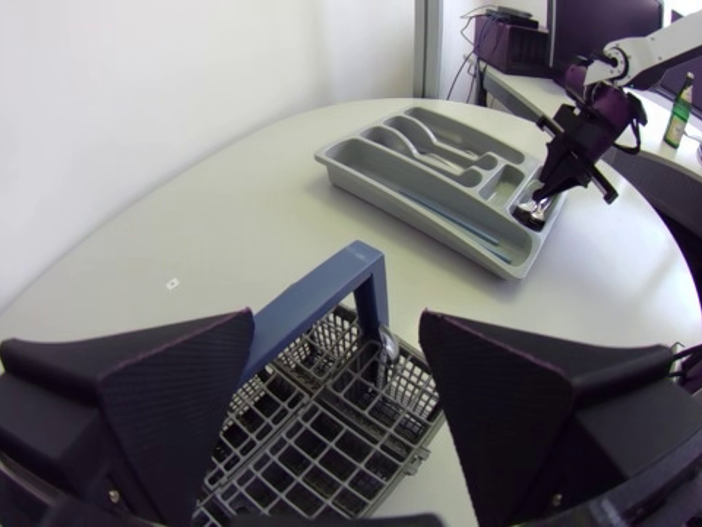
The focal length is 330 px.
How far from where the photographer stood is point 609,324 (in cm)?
33.3

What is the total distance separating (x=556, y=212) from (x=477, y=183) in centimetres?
13.5

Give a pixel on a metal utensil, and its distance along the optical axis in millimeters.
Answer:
(386, 352), 205 millimeters

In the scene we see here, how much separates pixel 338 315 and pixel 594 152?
0.371 meters

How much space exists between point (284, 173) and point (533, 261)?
433 mm

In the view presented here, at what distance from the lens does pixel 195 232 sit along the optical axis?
1.575ft

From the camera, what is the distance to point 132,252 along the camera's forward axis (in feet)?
1.489

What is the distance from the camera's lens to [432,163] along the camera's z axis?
1.754 ft

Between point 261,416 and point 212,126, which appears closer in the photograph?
point 261,416

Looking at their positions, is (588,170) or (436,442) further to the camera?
(588,170)

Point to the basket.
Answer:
[322,445]

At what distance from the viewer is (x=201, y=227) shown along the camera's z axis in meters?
0.486

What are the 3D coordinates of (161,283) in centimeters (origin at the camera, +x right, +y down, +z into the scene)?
(-26.5, 3.2, 41.3)

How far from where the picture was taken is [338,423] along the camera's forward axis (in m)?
0.184

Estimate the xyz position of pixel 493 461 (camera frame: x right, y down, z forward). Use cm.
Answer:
(3.6, 5.0, 6.7)

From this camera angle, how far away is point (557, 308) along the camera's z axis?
1.179ft

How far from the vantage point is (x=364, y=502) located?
15.7 cm

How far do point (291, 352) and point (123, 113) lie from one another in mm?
553
